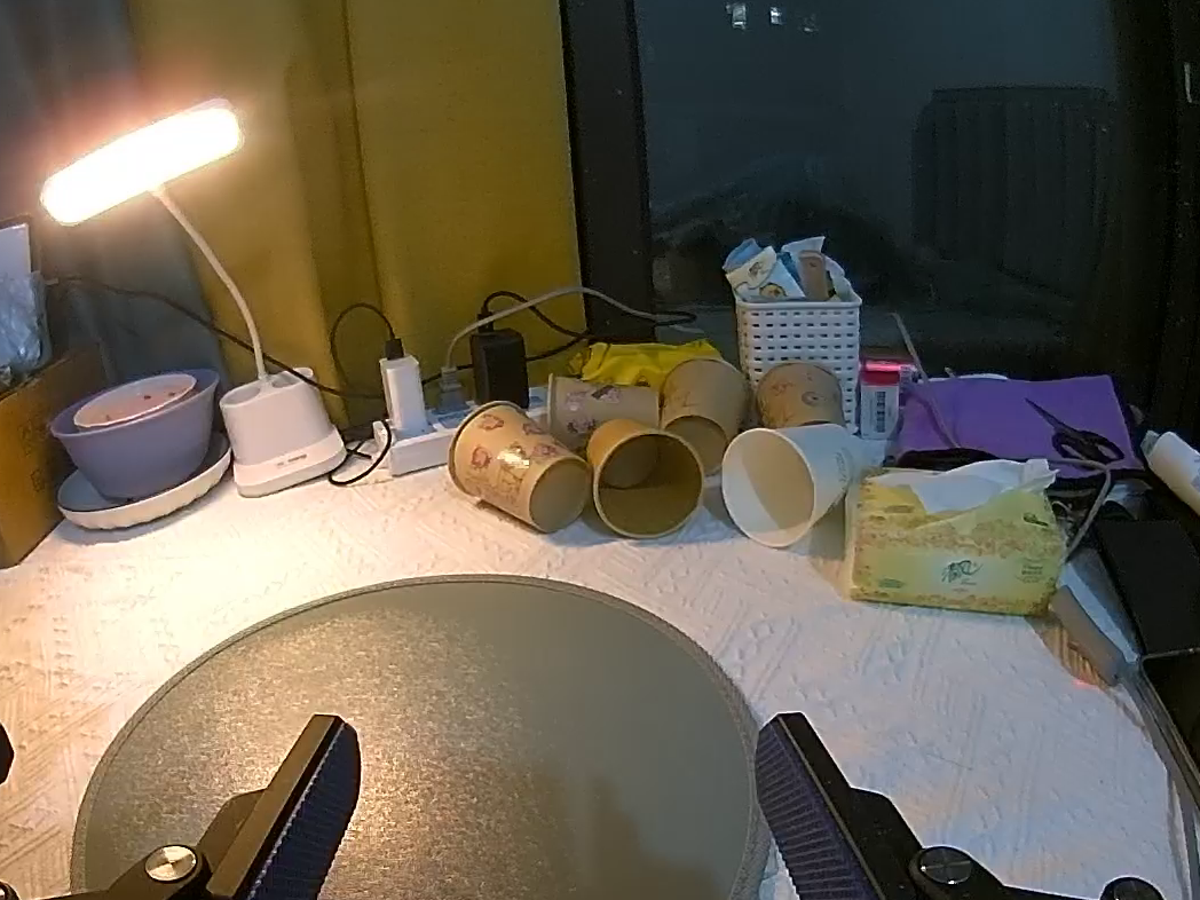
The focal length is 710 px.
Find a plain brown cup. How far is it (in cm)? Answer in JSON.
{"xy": [644, 475], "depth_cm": 46.2}
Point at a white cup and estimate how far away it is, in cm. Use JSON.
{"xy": [782, 481], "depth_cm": 41.1}
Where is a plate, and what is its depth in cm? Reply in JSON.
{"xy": [151, 511], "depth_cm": 51.3}
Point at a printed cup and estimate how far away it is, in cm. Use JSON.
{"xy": [518, 466], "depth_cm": 44.2}
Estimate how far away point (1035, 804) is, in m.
0.23
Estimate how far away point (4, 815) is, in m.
0.25
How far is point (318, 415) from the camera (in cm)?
60.2
